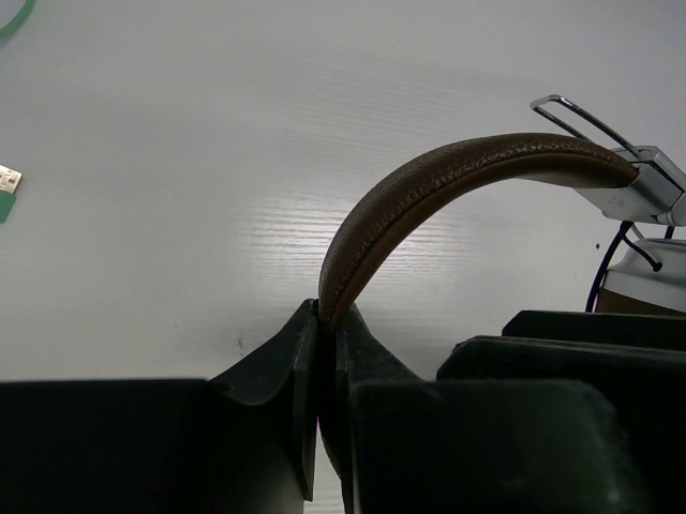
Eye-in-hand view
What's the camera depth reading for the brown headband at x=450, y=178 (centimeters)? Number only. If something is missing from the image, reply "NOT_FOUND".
11.4
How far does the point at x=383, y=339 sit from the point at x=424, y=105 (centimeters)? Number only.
17.6
